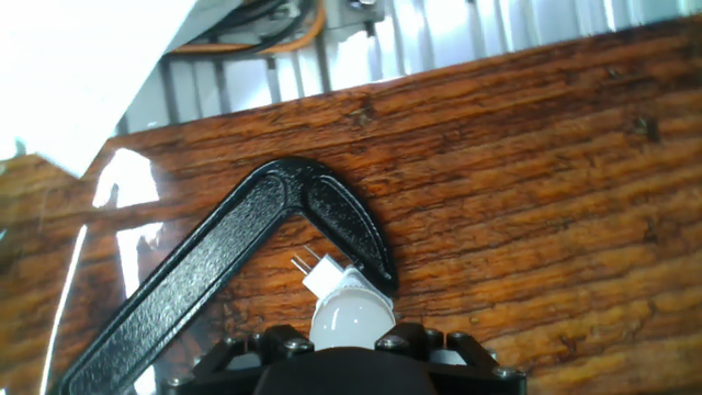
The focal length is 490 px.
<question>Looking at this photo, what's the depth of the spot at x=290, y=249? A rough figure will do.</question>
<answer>0.38 m.</answer>
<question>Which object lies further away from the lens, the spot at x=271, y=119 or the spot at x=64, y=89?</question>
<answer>The spot at x=271, y=119.</answer>
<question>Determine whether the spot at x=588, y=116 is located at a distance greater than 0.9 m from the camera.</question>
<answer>No.</answer>
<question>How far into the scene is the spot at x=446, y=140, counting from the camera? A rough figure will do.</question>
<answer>0.38 m.</answer>
